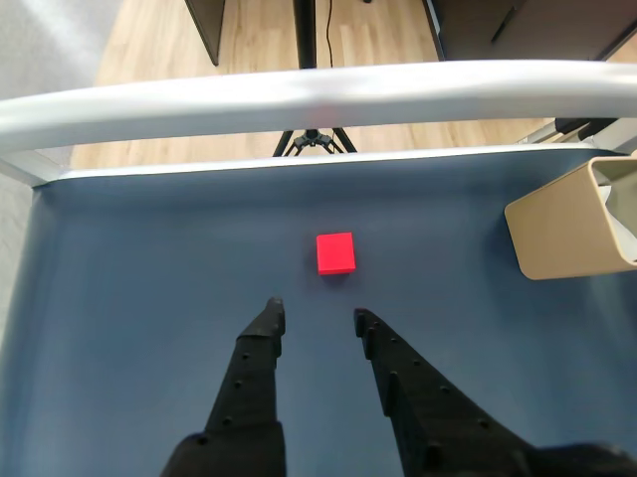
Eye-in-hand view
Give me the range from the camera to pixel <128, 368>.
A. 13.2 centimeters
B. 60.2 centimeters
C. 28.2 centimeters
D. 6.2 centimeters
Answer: C. 28.2 centimeters
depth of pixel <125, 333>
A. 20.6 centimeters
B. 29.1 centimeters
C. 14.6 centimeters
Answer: B. 29.1 centimeters
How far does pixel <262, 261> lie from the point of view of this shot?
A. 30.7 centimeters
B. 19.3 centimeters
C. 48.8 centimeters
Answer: A. 30.7 centimeters
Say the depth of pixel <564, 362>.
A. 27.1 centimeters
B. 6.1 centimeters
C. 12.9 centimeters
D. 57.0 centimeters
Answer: A. 27.1 centimeters
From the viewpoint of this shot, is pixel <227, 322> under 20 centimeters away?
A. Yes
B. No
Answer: B. No
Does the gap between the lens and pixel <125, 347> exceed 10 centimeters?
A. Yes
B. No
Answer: A. Yes
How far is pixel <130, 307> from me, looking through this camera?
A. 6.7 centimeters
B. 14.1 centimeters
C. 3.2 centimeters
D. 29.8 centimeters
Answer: D. 29.8 centimeters
